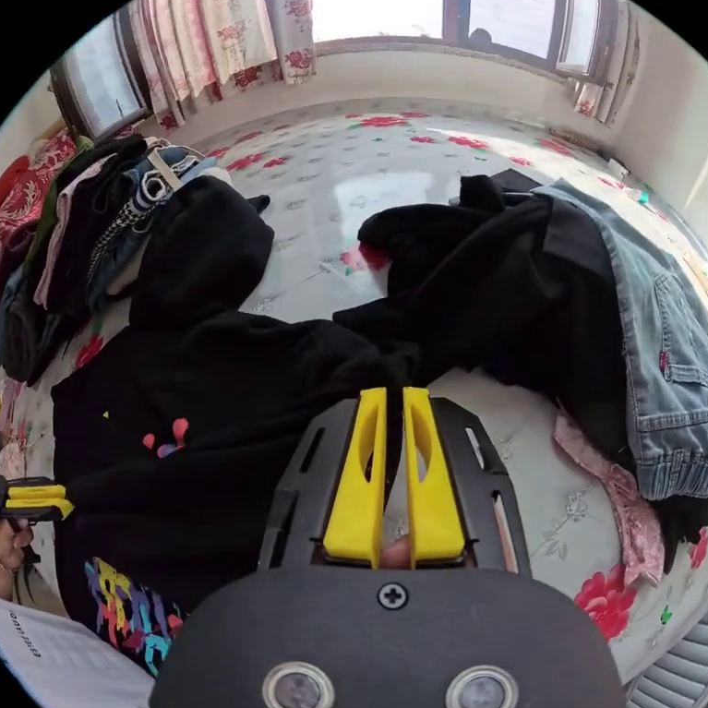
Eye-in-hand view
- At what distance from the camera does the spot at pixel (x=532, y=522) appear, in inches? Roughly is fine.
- 8 inches.
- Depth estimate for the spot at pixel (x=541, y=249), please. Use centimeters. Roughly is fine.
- 24 centimeters.
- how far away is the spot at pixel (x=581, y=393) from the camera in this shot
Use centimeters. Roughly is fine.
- 22 centimeters.
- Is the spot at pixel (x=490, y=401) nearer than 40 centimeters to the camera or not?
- Yes.
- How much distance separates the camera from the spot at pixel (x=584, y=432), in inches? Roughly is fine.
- 9 inches.
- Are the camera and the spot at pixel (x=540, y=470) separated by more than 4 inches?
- Yes.
